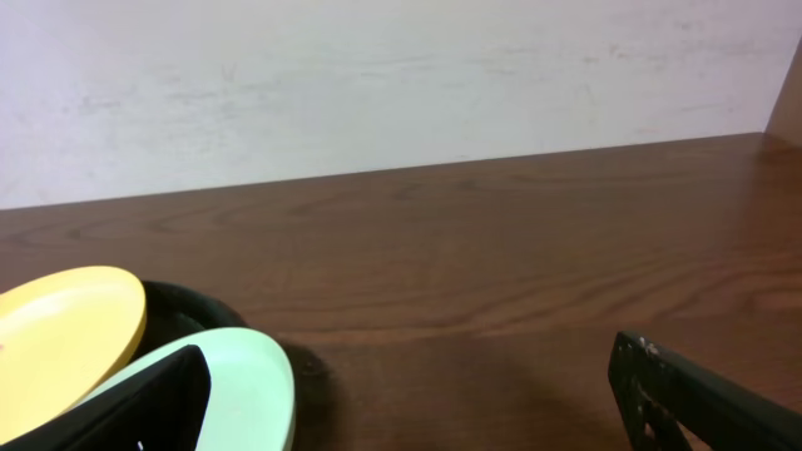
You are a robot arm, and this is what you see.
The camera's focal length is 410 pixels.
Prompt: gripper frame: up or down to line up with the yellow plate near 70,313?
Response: Move down.

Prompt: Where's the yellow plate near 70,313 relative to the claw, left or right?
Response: Pretty sure it's left.

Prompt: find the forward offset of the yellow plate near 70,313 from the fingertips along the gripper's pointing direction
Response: 0.229 m or so.

